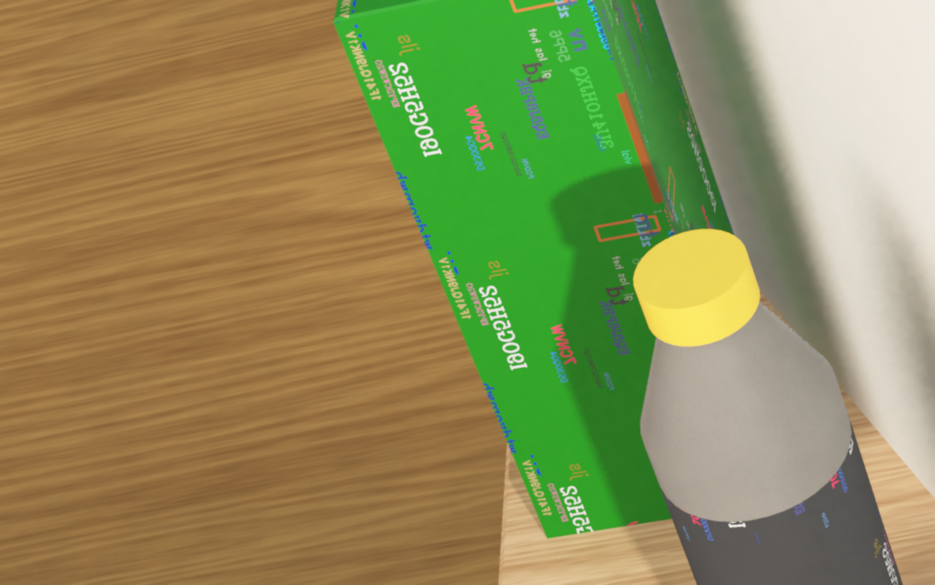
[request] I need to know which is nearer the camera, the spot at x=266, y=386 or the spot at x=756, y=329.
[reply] the spot at x=756, y=329
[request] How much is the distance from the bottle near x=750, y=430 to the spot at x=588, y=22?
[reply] roughly 12.2 cm
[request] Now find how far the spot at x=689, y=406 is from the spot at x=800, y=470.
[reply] roughly 3.4 cm
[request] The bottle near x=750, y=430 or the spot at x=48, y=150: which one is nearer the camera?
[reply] the bottle near x=750, y=430
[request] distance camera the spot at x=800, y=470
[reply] roughly 85.2 cm
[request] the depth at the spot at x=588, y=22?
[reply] roughly 88.6 cm
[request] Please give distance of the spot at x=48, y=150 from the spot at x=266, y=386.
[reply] roughly 39.2 cm
